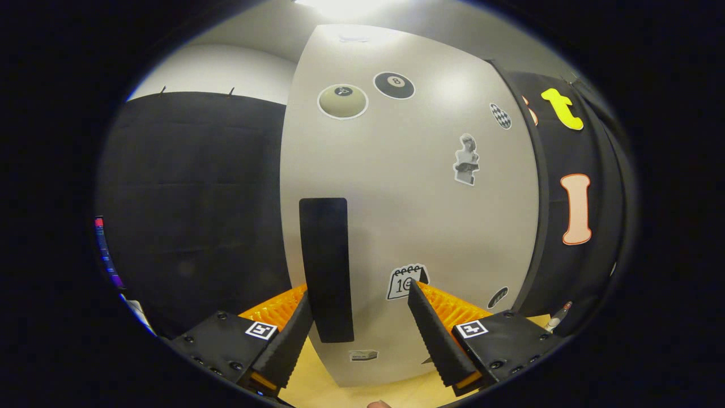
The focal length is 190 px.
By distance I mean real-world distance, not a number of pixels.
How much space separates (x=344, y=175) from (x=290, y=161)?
0.149 feet

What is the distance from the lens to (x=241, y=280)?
0.69 m

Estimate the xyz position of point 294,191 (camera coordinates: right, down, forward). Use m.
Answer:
(-0.057, -0.018, 0.135)

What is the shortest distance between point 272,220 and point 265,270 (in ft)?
0.97

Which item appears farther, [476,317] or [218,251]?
[218,251]

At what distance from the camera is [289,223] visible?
13.5cm

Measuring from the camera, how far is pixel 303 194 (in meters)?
0.14

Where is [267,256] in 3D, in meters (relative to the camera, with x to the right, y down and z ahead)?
(-0.510, 0.264, 0.818)

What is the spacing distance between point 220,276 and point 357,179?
2.980 feet

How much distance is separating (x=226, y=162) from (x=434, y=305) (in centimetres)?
96.3

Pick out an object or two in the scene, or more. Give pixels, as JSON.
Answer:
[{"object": "black cloth wall", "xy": [192, 209]}, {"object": "light wooden floor", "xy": [317, 391]}, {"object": "shoe cabinet door", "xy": [413, 192]}, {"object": "dark vertical handle", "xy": [325, 269]}, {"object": "calendar sticker", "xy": [403, 281]}]

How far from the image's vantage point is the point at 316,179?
0.456ft

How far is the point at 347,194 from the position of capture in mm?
145

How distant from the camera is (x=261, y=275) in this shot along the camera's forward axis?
778mm

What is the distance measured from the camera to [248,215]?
2.494 ft

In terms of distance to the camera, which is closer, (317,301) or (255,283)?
(317,301)

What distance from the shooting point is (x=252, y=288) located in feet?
2.38

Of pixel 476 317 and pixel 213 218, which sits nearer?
pixel 476 317
